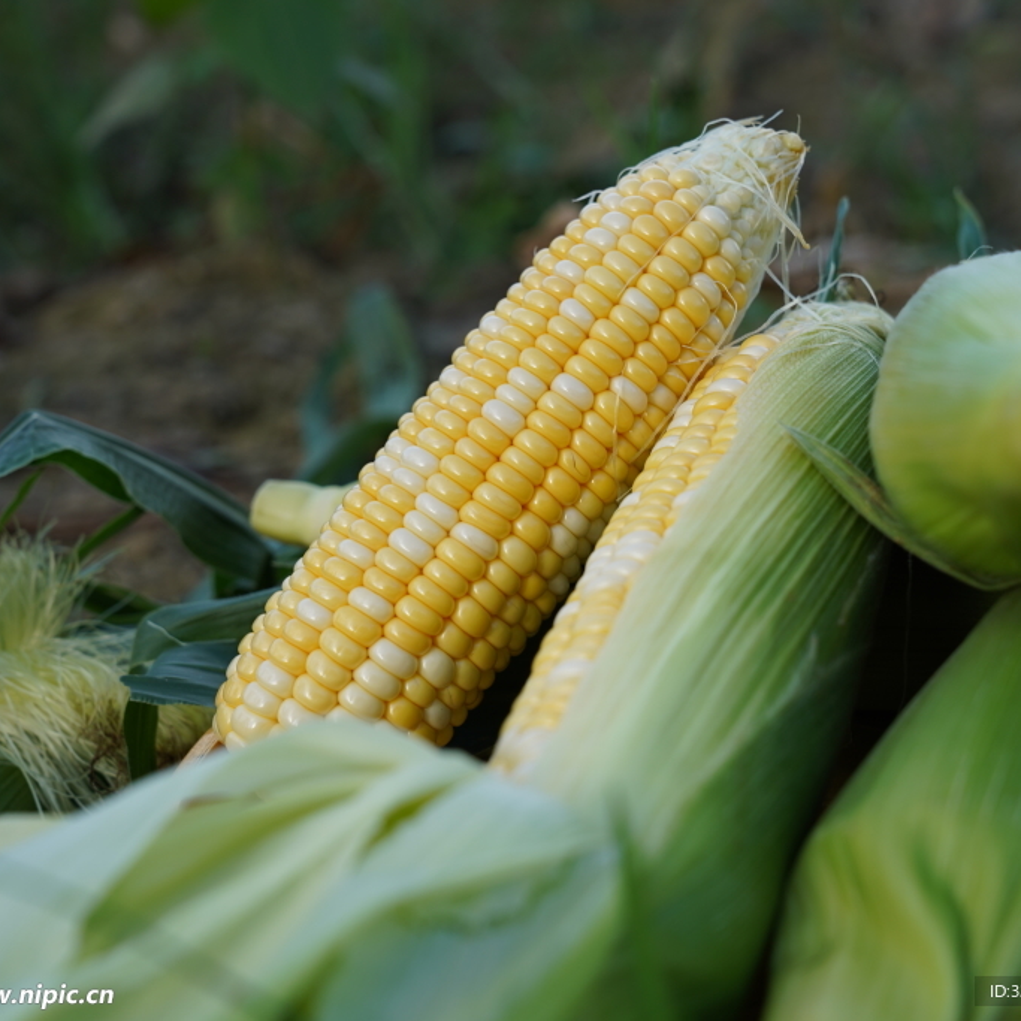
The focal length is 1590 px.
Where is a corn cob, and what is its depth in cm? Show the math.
Position in the image: (517, 450)
Opposite edges: (242, 745), (775, 133)
Size in pixels = sqrt((775 - 242)**2 + (745 - 133)**2) = 812 px
Real size ~ 17.2 cm
Depth = focal length * real size / size in pixels = 1590 * 17.2 / 812 = 33.7 cm
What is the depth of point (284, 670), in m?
0.324
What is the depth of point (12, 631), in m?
0.376
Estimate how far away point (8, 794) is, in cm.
35.4
